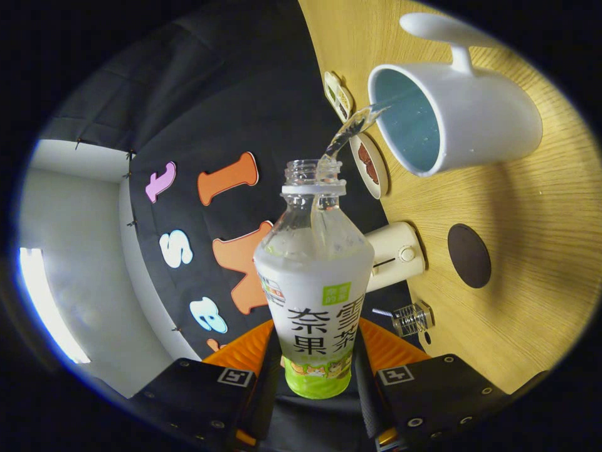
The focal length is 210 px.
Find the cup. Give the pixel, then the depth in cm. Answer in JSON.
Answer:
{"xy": [462, 119], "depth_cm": 5.2}

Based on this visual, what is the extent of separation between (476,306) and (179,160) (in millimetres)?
1211

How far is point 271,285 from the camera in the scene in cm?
8.9

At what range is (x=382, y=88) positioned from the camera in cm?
9.3

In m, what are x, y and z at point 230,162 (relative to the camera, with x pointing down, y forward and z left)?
(-0.297, 0.768, 0.290)

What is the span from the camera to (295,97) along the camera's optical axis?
0.69 metres

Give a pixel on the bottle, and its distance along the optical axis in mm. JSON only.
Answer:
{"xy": [315, 295], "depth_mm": 82}

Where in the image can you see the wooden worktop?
(537, 238)

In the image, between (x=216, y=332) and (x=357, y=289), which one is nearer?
(x=357, y=289)

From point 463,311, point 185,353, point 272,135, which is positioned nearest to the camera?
point 463,311

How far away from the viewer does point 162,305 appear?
42.69 inches

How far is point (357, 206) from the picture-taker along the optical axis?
2.121ft

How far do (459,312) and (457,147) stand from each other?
0.37m

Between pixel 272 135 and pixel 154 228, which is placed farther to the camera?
pixel 154 228

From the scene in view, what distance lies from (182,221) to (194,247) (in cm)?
15.3

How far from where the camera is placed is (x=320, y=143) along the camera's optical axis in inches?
26.47

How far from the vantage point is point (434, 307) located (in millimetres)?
375

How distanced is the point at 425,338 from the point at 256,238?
752 millimetres

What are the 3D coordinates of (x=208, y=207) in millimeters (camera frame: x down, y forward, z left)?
(-91, 800, 389)

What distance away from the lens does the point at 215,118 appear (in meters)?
0.79
